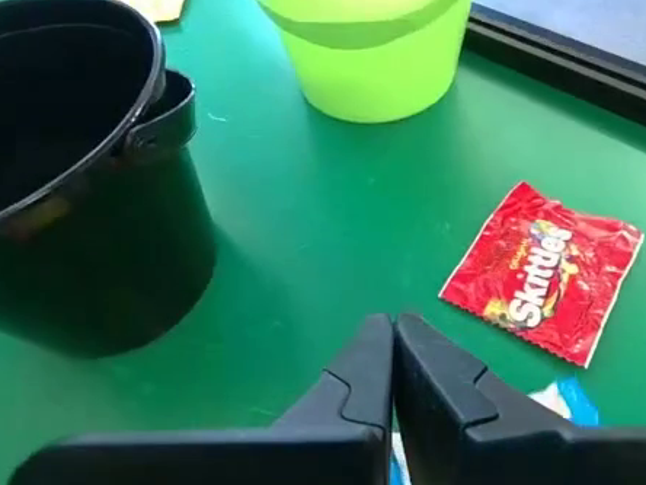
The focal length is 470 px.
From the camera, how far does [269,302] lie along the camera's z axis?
0.803ft

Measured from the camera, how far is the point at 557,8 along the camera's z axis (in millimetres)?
1776

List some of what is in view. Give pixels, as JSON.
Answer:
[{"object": "blue-and-white wrapper", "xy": [563, 405]}]

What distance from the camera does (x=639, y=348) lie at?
19.9 centimetres

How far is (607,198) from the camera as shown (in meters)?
0.246

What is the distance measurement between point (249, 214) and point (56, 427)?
0.142m

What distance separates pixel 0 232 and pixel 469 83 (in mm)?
282

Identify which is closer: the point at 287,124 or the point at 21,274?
the point at 21,274

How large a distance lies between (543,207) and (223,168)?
0.633 feet

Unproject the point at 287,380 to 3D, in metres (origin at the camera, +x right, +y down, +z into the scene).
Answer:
(-0.016, 0.064, 0.219)

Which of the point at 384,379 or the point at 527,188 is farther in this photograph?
the point at 527,188

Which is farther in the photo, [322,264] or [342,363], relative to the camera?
[322,264]

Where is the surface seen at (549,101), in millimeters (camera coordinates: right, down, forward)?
(146, -91, 296)

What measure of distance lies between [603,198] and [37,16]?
295mm

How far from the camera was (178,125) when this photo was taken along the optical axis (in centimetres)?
18.3

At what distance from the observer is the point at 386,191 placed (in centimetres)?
27.6

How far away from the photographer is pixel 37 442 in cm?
21.8

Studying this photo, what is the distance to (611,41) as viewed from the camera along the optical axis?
1.609 meters
